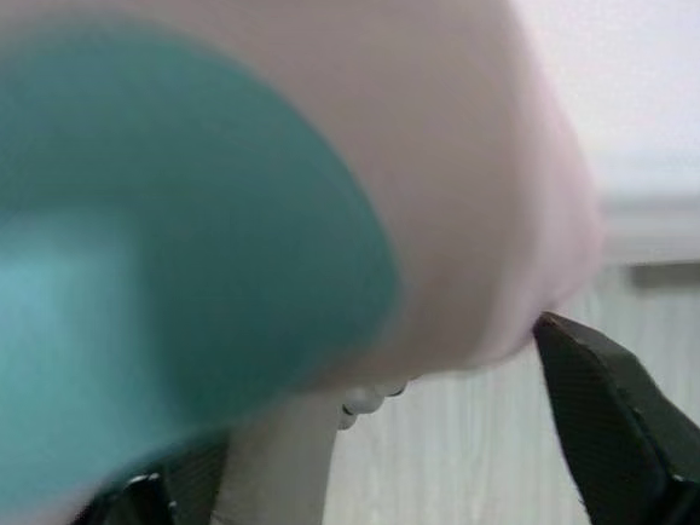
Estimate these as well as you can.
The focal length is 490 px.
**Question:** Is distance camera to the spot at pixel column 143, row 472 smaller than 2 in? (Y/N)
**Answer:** N

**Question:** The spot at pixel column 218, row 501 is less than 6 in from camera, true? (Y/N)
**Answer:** Y

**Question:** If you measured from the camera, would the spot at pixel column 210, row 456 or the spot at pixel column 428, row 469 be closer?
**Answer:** spot at pixel column 210, row 456

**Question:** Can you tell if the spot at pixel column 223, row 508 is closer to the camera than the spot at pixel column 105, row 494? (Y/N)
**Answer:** N

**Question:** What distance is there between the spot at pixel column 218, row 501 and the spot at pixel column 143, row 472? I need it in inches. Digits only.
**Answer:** 1.0

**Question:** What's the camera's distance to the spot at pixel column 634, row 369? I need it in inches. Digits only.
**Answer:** 3.2

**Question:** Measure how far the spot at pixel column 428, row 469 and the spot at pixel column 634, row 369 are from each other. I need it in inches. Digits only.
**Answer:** 21.1

